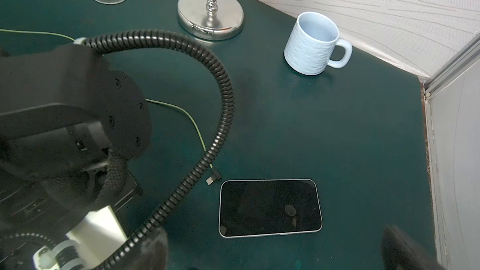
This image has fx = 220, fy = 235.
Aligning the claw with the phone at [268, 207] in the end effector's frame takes 0.2 inches left and 7.0 inches down.
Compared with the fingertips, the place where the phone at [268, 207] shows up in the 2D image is higher.
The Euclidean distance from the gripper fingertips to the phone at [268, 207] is 9.9 inches.
